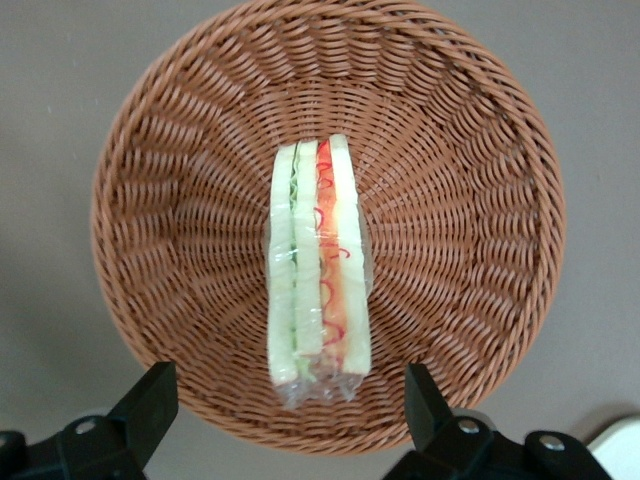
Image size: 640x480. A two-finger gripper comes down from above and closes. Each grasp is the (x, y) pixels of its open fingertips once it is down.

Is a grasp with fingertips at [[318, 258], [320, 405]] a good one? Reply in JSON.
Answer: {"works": false, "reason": "slips"}

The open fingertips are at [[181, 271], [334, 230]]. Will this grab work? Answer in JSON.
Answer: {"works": false, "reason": "finger_hits_object"}

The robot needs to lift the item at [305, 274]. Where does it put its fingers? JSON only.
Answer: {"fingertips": [[252, 315], [391, 300]]}

